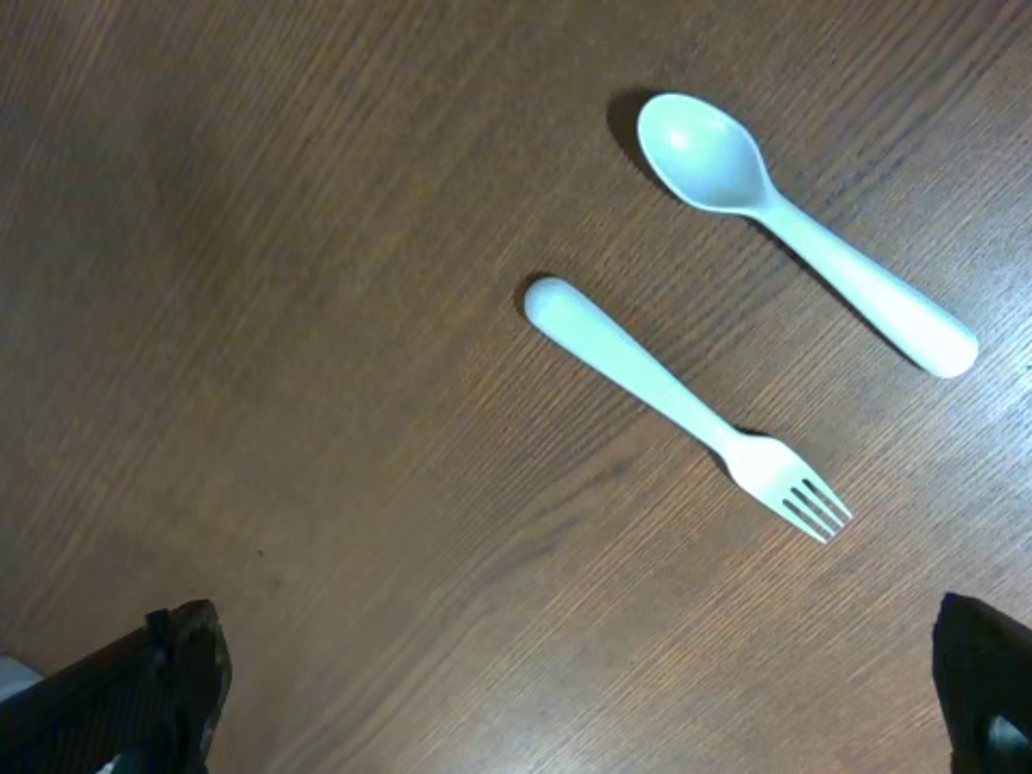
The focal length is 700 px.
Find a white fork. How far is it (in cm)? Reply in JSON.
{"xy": [766, 465], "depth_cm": 29.2}
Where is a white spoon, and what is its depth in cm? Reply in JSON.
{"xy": [699, 147], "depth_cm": 25.7}
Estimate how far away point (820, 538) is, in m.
0.30
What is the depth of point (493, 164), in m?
0.28
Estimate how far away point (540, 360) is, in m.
0.29
